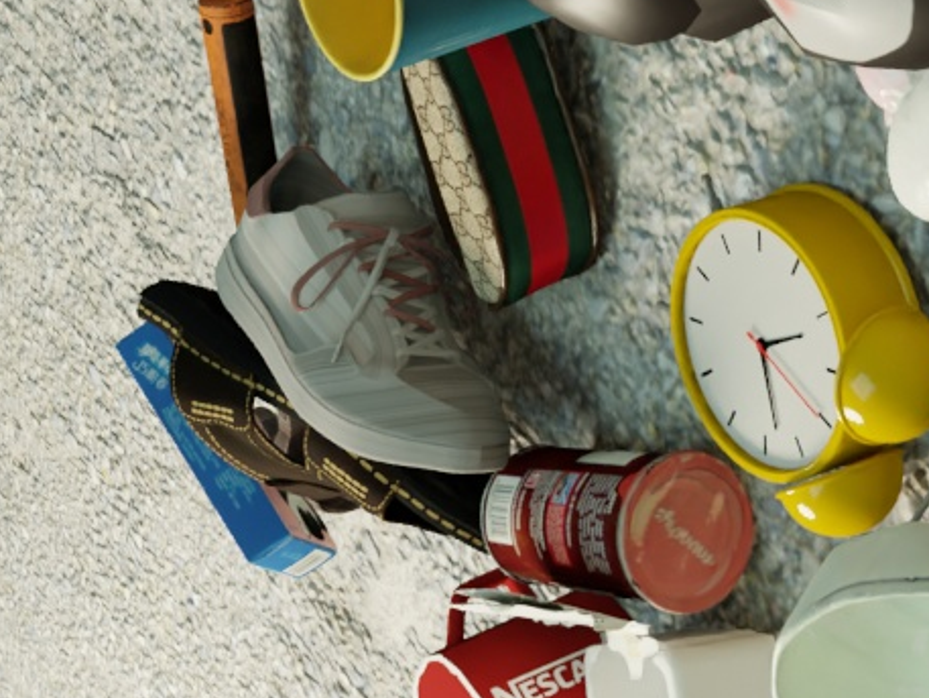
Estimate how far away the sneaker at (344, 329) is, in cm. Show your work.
Edge pixels: (289, 150), (496, 471)
Physical size across the line of sight ~ 18.6 cm
Size in the image = sqrt((496 - 289)**2 + (471 - 150)**2) = 382 px
Focal length ~ 1870 px
Depth = focal length * physical size / size in the image = 1870 * 18.6 / 382 = 91.1 cm
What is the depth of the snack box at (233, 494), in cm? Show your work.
Edge pixels: (131, 333), (310, 572)
Physical size across the line of sight ~ 17.1 cm
Size in the image = sqrt((310 - 131)**2 + (572 - 333)**2) = 299 px
Depth = focal length * physical size / size in the image = 1870 * 17.1 / 299 = 106.9 cm
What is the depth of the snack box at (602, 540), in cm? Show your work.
Edge pixels: (481, 528), (755, 533)
Physical size across the line of sight ~ 12.6 cm
Size in the image = sqrt((755 - 481)**2 + (533 - 528)**2) = 274 px
Depth = focal length * physical size / size in the image = 1870 * 12.6 / 274 = 86.0 cm
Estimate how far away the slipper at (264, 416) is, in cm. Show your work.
Edge pixels: (138, 310), (484, 546)
Physical size across the line of sight ~ 21.9 cm
Size in the image = sqrt((484 - 138)**2 + (546 - 310)**2) = 419 px
Depth = focal length * physical size / size in the image = 1870 * 21.9 / 419 = 97.7 cm
